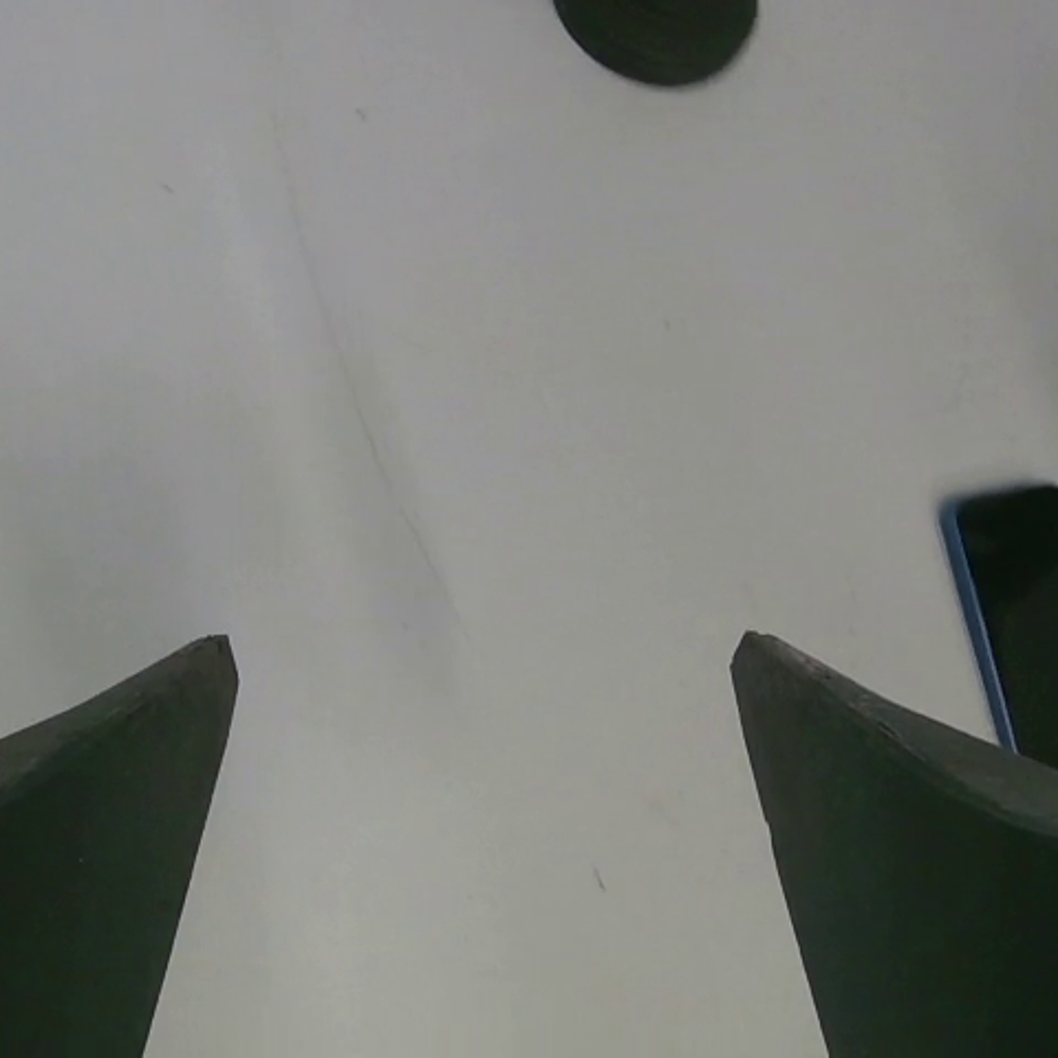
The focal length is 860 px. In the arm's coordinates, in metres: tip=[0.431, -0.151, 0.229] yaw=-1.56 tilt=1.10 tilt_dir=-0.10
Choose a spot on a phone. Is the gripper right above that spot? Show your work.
Phone: pixel (1010, 541)
Where the gripper would land: (377, 683)
Gap right in the picture ≈ 0.314 m
Gap up in the picture ≈ 0.072 m
Picture right, in the arm's axes = (cos(yaw), sin(yaw)) = (cos(-1.56), sin(-1.56)) = (0.011, -1.000)
Picture up, in the arm's axes = (-sin(yaw), cos(yaw)) = (1.000, 0.011)
Move = gap right × picture right + gap up × picture up = 0.314 × (0.011, -1.000) + 0.072 × (1.000, 0.011) = (0.075, -0.313) m
Goal = tip + move = (0.431, -0.151) + (0.075, -0.313) = (0.506, -0.464) m
Distance to move = √(0.075² + (-0.313)²) = 0.322 m
Lined up (within 0.02 m)? 0.322 ≥ 0.02, so no
